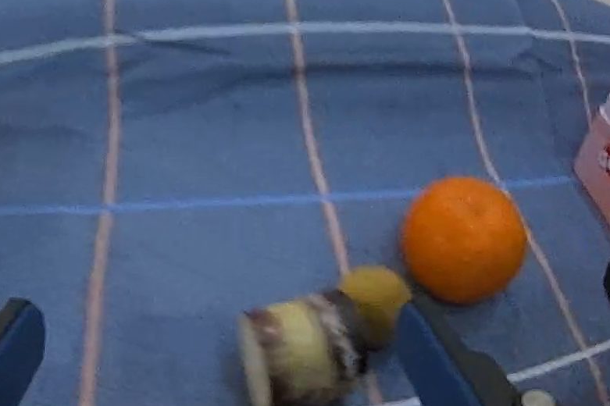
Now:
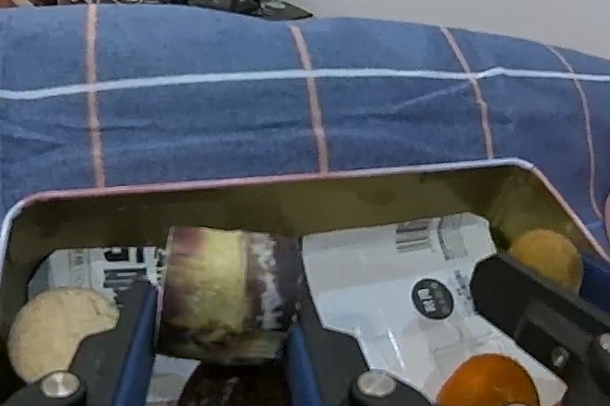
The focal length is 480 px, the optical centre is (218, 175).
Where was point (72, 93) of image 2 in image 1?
[565, 40]
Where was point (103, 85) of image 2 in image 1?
[578, 38]
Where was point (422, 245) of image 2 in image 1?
out of view
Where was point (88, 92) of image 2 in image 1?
[572, 41]
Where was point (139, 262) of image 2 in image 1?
out of view
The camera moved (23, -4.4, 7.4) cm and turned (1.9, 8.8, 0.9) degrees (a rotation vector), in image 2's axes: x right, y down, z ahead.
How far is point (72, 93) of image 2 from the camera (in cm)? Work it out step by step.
Match in image 1: (565, 40)
Lens distortion: too large to triangulate
Depth ≈ 18.4 cm
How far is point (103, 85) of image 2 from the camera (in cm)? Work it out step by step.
Match in image 1: (578, 38)
Lens distortion: too large to triangulate
Depth ≈ 18.6 cm
